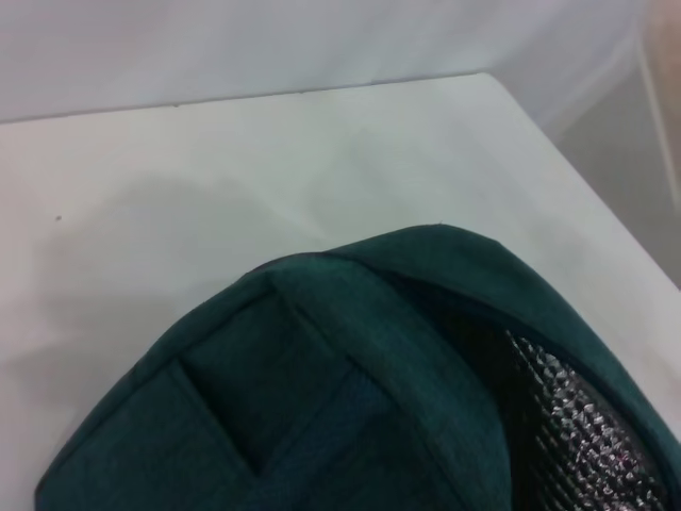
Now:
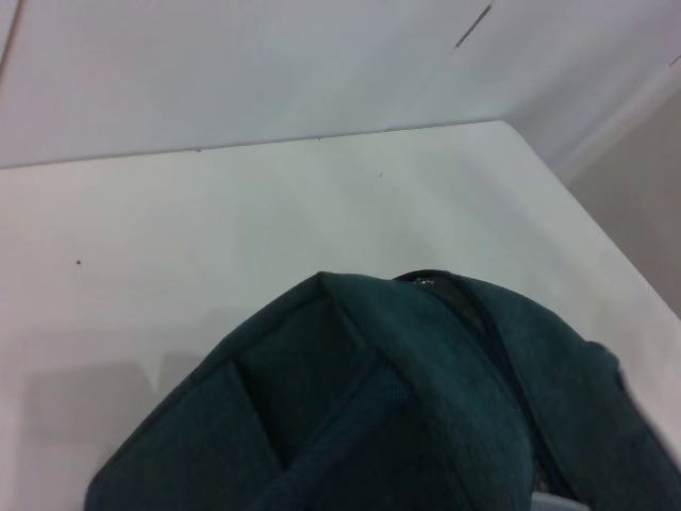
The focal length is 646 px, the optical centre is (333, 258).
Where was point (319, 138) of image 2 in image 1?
[300, 93]
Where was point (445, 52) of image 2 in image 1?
[425, 2]
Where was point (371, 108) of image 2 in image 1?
[352, 61]
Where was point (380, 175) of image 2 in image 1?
[362, 130]
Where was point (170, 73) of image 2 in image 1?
[143, 26]
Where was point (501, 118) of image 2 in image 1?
[486, 71]
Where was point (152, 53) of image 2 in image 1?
[123, 5]
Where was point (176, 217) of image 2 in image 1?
[155, 175]
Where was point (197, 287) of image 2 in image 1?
[179, 245]
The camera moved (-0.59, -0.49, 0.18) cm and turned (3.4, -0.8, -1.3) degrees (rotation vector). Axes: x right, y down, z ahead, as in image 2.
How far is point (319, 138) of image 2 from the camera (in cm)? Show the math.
Same point in image 1: (300, 93)
Lens distortion: small
With the camera's turn undone = (300, 93) rotated by (-3.4, 0.8, 1.3) degrees = (313, 133)
Disparity in x = 313 - 319 = -6 px, too small to triangulate
Estimated depth ≈ 55.1 cm
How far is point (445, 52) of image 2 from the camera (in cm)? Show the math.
Same point in image 1: (425, 2)
Lens distortion: small
With the camera's turn undone = (425, 2) rotated by (-3.4, 0.8, 1.3) degrees = (437, 47)
Disparity in x = 437 - 445 = -8 px, too small to triangulate
Estimated depth ≈ 53.9 cm
